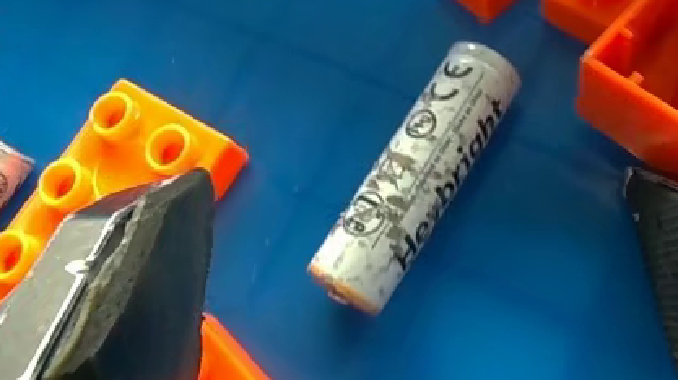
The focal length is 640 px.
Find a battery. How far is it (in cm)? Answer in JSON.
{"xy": [415, 174], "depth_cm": 10.3}
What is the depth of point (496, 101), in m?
0.11
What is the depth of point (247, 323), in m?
0.11
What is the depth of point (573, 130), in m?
0.11
